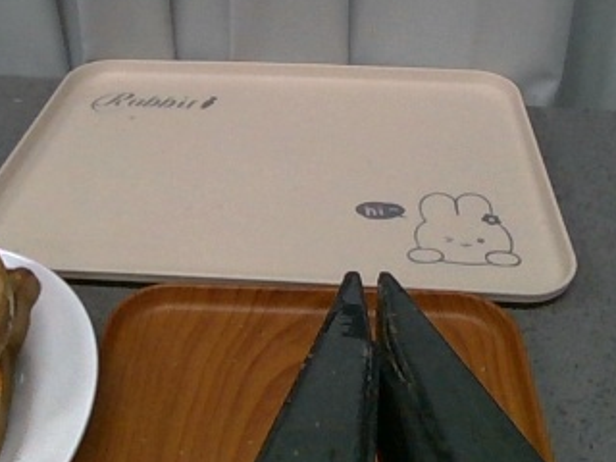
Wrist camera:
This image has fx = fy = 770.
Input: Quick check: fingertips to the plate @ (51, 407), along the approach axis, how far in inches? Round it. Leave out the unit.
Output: 6
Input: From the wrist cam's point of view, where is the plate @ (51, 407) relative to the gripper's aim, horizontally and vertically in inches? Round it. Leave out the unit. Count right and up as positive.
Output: (-4, -8)
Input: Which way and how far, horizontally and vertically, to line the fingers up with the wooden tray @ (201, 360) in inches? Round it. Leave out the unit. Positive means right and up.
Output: (-2, -9)
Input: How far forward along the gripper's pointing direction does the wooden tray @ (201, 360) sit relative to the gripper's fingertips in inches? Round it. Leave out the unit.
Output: 8
